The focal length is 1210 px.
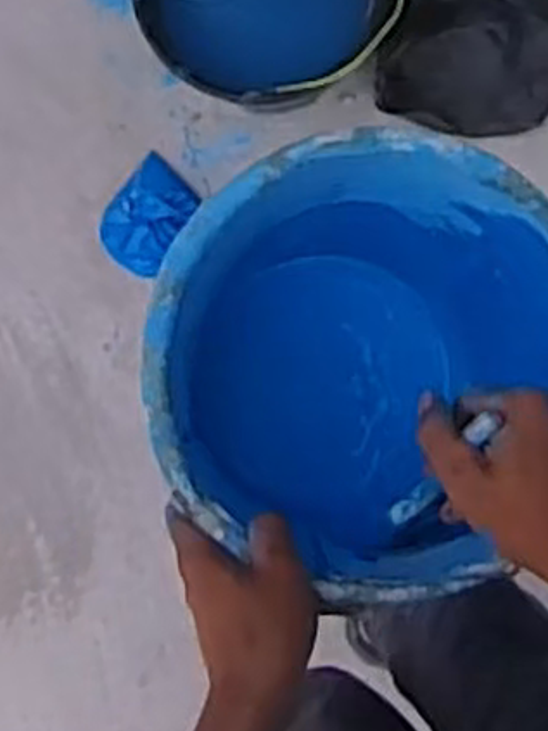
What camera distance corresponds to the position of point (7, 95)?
60.31 inches

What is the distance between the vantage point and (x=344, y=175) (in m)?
0.660

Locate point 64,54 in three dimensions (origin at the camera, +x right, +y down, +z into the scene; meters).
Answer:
(-0.257, -0.386, 1.544)

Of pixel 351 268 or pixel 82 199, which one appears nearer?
pixel 351 268

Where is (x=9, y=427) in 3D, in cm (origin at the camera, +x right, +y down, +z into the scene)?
(-32.2, 7.7, 152.2)

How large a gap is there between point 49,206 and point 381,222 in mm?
864

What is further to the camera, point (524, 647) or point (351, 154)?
point (524, 647)

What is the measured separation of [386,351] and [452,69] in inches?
29.49

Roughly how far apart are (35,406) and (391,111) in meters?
0.573

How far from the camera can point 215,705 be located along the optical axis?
56.5 cm

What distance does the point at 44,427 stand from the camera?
1.532 meters

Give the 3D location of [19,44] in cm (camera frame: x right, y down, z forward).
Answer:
(-30.8, -39.2, 152.4)

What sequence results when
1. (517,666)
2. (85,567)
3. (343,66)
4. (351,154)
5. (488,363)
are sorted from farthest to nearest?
(85,567) → (343,66) → (517,666) → (488,363) → (351,154)

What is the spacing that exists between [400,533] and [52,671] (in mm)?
978

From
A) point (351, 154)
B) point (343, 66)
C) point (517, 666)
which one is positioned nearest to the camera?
point (351, 154)

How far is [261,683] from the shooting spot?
22.26 inches

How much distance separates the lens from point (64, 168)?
1.552 metres

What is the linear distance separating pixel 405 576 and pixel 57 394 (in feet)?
3.132

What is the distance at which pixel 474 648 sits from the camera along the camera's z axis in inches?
35.48

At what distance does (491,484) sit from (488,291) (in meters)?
0.201

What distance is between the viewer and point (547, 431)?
571 mm

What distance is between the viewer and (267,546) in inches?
24.02

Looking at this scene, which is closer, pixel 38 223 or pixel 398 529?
pixel 398 529
